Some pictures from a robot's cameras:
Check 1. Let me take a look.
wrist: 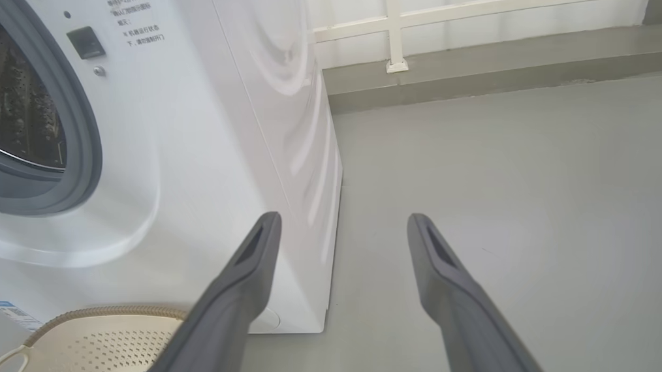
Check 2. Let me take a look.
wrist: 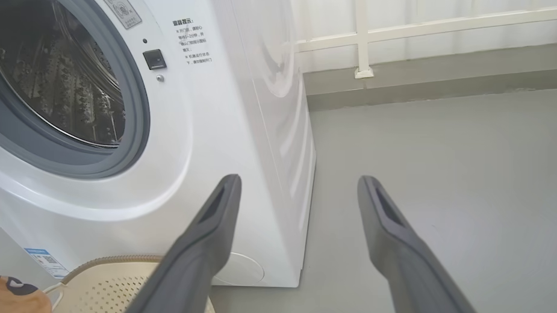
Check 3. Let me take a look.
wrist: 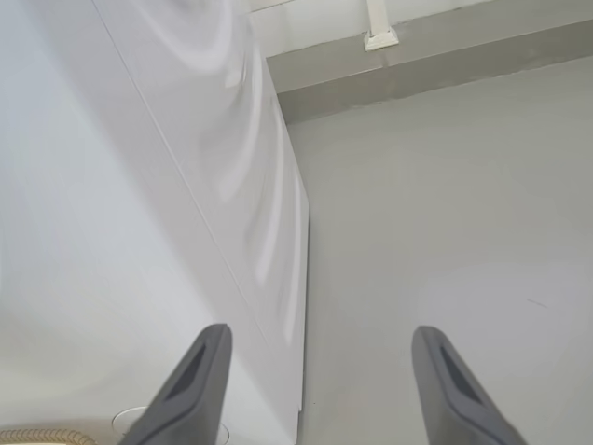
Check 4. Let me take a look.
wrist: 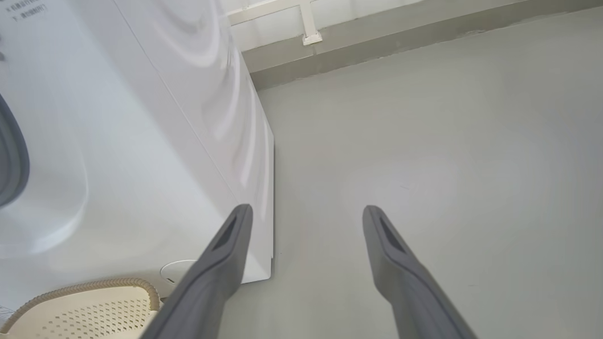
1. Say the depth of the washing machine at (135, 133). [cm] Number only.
26
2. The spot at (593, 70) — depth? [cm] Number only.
68
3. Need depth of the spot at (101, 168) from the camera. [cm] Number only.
28
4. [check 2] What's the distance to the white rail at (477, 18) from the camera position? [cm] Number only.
103
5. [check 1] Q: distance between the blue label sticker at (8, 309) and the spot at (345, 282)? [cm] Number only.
60
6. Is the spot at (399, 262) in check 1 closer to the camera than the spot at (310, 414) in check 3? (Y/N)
N
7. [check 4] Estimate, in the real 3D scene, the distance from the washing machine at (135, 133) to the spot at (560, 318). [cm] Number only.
54
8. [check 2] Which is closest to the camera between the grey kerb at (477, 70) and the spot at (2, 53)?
spot at (2, 53)
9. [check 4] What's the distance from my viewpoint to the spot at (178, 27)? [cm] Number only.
35
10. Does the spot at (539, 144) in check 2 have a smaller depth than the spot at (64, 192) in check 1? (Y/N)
N
